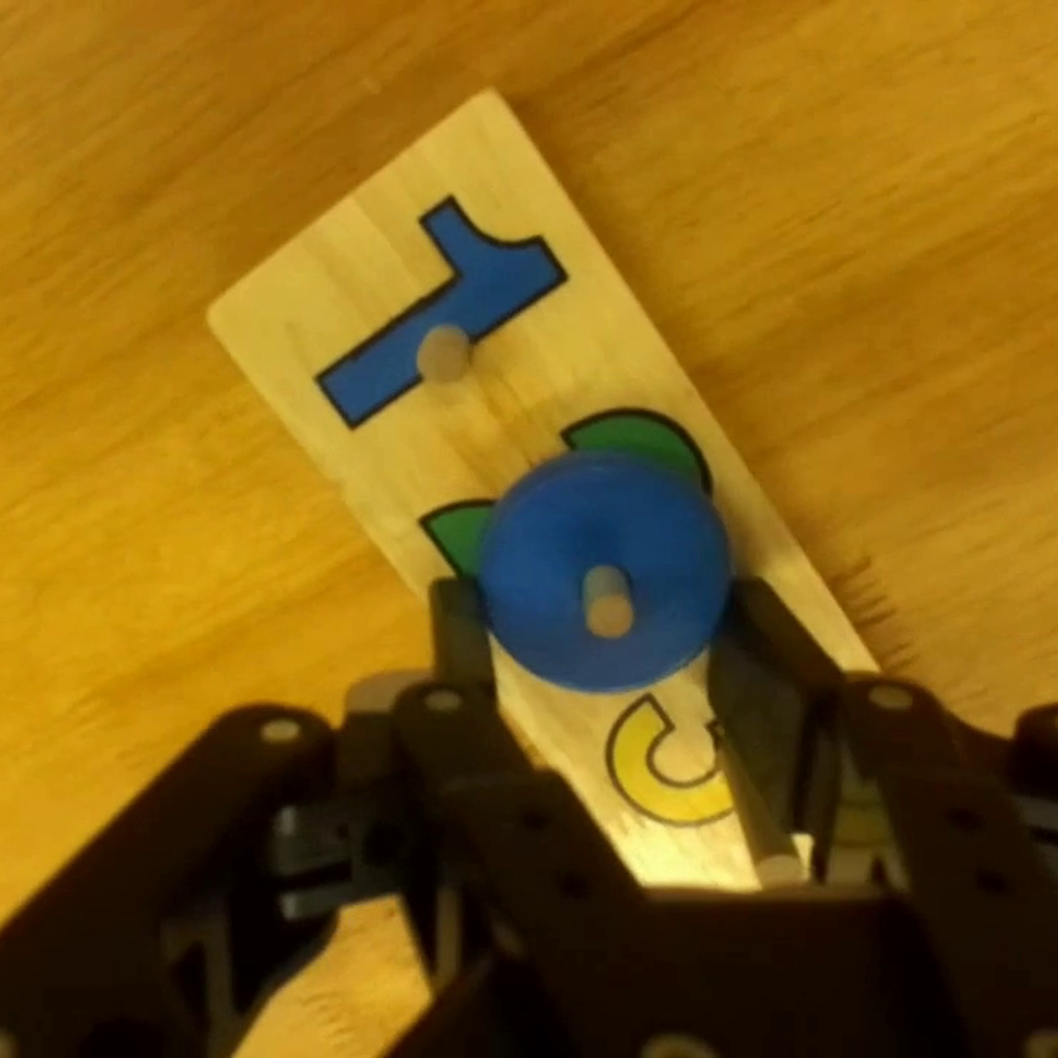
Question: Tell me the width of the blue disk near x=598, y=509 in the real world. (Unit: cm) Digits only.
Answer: 3.7

